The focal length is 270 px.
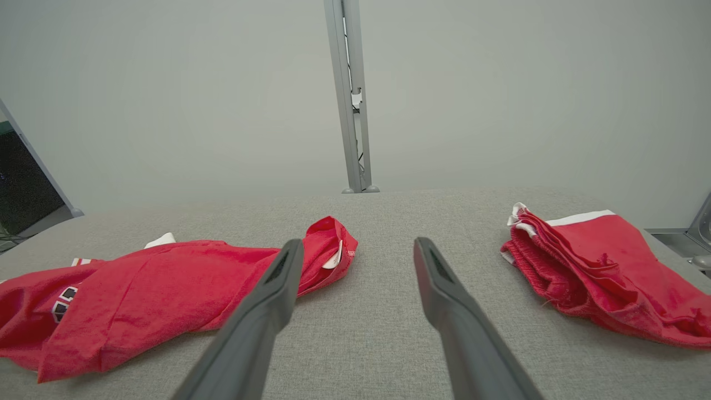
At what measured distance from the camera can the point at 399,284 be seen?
282 mm

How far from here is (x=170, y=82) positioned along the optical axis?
67.7cm

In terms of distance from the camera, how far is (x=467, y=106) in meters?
0.655

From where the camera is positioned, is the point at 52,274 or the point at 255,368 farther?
the point at 52,274

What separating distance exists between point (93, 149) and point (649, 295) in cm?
119.9

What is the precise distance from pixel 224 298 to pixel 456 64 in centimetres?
65.7

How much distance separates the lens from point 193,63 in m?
0.649

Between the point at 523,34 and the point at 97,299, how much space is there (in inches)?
32.10

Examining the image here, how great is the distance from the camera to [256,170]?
2.598 ft

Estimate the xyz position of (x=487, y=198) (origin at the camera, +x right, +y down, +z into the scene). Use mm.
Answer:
(208, -38, 430)

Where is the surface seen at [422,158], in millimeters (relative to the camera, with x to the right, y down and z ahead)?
(182, -173, 737)

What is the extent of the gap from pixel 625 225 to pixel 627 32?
54.5 cm

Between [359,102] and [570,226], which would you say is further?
[359,102]

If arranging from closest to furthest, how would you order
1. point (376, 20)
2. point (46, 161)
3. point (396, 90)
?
point (376, 20)
point (396, 90)
point (46, 161)

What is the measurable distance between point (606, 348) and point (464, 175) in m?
0.596

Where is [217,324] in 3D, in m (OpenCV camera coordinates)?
(-0.122, 0.090, 0.241)

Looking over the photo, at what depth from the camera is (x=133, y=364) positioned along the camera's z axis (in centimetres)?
23.8

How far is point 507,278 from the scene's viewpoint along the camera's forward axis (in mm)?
278

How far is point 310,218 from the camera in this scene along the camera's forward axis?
420 mm

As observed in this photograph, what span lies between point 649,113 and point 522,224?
0.676 metres

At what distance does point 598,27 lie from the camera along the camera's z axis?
538 mm

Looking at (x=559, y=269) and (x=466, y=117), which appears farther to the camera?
(x=466, y=117)

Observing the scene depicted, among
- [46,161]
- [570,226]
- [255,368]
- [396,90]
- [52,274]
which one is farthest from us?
[46,161]
